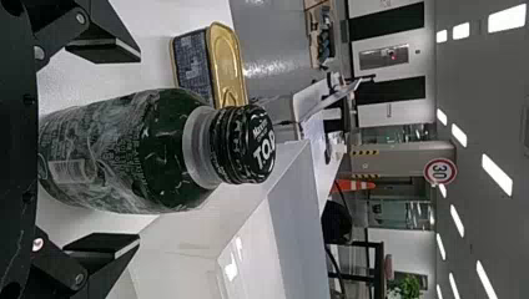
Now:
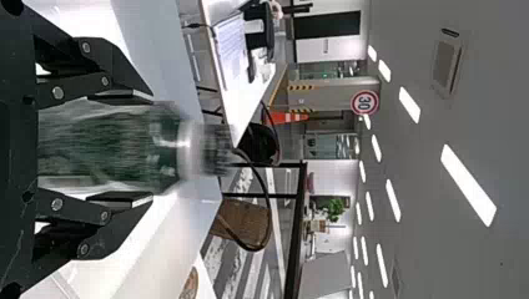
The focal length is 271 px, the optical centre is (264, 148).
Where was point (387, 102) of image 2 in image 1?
[466, 169]
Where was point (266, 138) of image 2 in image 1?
[340, 218]
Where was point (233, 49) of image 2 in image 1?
[315, 136]
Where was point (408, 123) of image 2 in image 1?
[499, 197]
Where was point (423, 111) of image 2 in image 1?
[515, 183]
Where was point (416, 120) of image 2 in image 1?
[508, 192]
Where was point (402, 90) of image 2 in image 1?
[485, 158]
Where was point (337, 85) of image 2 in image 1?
[404, 150]
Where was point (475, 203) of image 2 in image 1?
out of view
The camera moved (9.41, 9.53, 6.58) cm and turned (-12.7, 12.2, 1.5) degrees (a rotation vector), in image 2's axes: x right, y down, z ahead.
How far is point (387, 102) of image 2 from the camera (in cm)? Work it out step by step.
In image 1: (466, 169)
Lens distortion: small
Corrected for the turn = (466, 169) rotated by (12.7, -12.2, -1.5) degrees = (388, 105)
Disparity in y = 105 - 102 = 3 px, too small to triangulate
Depth by eye ≈ 686.7 cm
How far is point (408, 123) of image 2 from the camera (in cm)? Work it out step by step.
In image 1: (499, 197)
Lens distortion: small
Corrected for the turn = (499, 197) rotated by (12.7, -12.2, -1.5) degrees = (411, 129)
Disparity in y = 129 - 123 = 6 px, too small to triangulate
Depth by eye ≈ 529.9 cm
